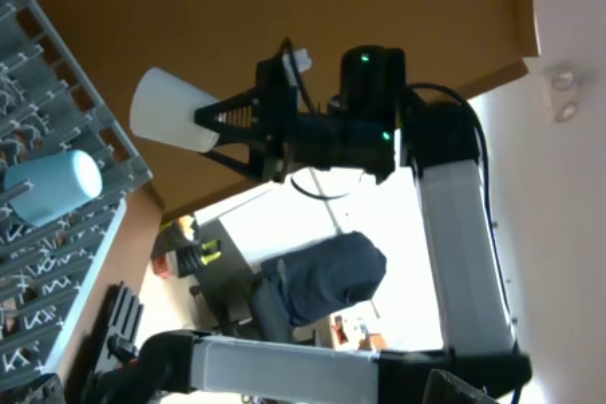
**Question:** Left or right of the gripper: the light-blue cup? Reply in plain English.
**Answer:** Left for the light-blue cup.

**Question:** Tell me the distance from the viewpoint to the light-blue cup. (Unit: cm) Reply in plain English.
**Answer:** About 47.9 cm from the camera.

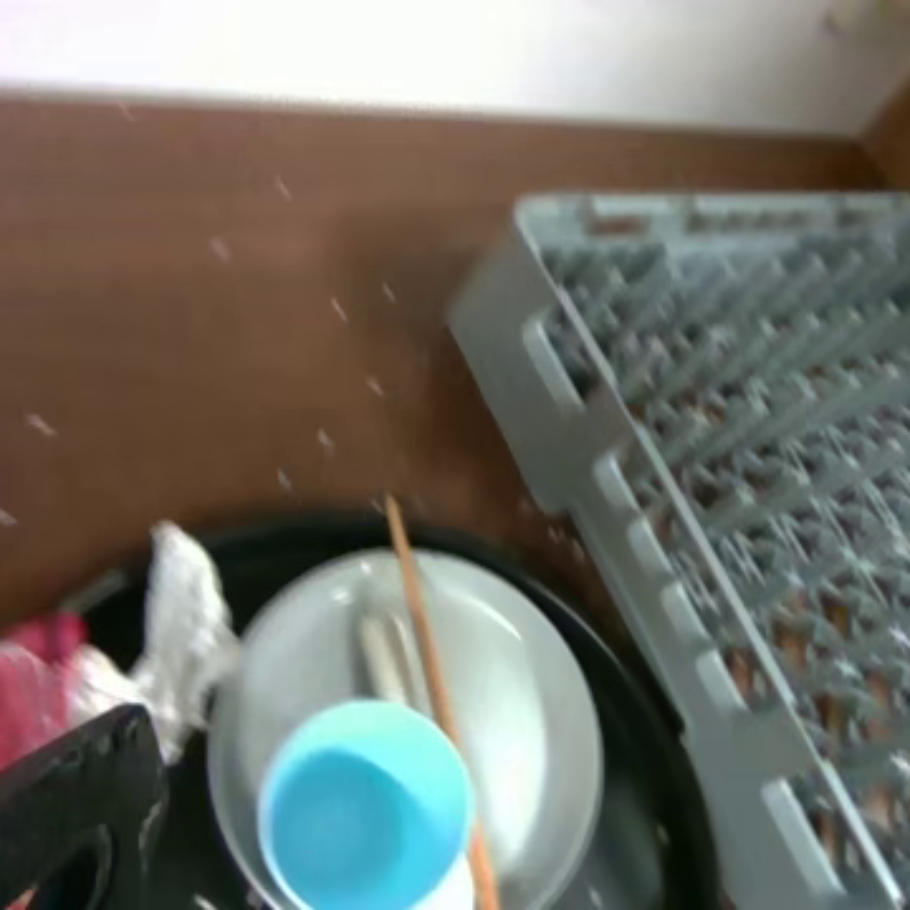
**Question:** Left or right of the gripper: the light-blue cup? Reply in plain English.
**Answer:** Left for the light-blue cup.

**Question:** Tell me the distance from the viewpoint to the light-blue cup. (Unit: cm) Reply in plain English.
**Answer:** About 31.7 cm from the camera.

